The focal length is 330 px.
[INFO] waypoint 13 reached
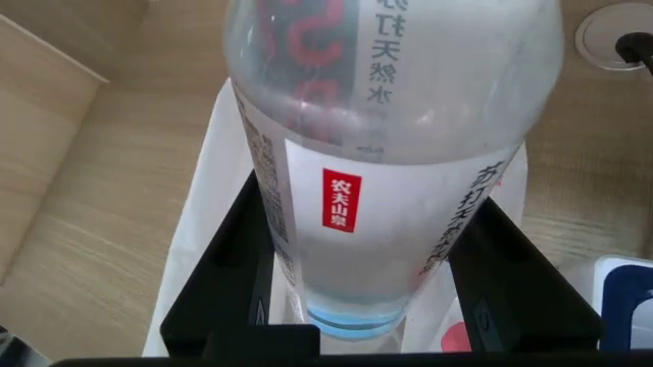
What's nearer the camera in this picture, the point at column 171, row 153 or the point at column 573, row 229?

point at column 573, row 229

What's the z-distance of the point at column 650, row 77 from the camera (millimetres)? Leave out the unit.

230

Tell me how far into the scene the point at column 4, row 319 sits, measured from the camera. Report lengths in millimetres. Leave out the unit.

385

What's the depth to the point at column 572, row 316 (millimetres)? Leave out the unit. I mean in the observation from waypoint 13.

67

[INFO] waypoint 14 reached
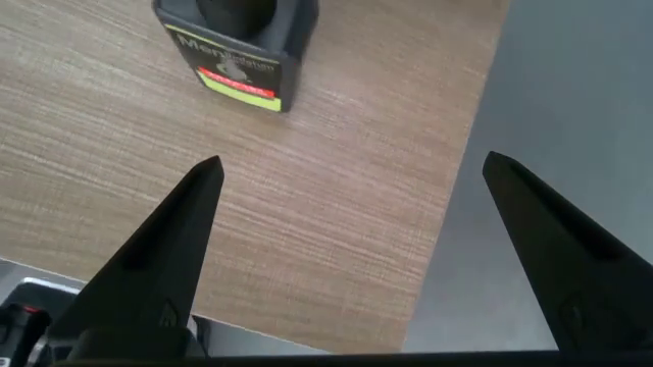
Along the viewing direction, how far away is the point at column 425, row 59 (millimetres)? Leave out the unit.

255

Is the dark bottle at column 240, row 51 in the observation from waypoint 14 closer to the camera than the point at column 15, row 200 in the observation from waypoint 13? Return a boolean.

True

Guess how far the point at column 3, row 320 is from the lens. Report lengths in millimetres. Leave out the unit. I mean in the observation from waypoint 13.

385

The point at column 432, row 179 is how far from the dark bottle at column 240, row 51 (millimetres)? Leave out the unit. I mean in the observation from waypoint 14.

174

